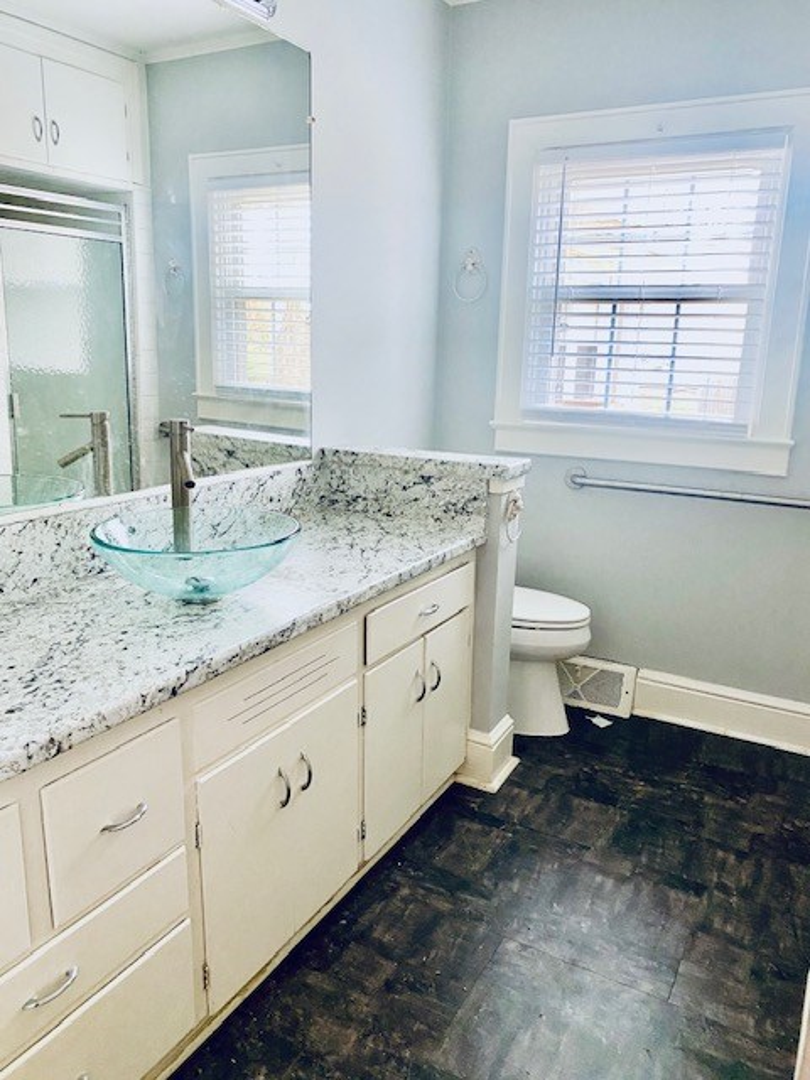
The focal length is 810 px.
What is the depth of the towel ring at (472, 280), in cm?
305.1
